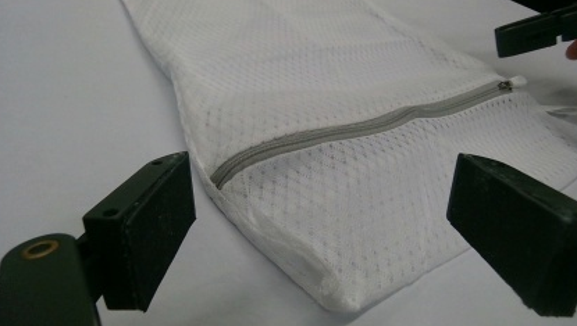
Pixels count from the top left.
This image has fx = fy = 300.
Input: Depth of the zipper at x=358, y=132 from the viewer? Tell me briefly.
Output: The zipper at x=358, y=132 sits about 20.6 cm away.
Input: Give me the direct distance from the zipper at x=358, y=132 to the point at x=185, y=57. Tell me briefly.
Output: Close to 16.0 cm.
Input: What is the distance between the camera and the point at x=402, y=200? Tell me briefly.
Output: The depth is 18.0 cm.
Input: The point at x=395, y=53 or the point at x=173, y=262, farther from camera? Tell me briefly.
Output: The point at x=395, y=53 is more distant.
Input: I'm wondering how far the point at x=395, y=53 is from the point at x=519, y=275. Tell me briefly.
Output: Around 28.2 cm, point to point.
